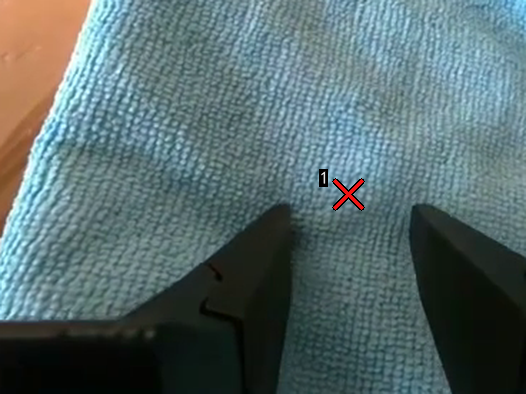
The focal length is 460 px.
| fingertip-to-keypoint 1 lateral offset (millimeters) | 2 to the left |
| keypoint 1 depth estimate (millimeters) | 118 |
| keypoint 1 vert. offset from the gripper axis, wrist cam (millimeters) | 4 up |
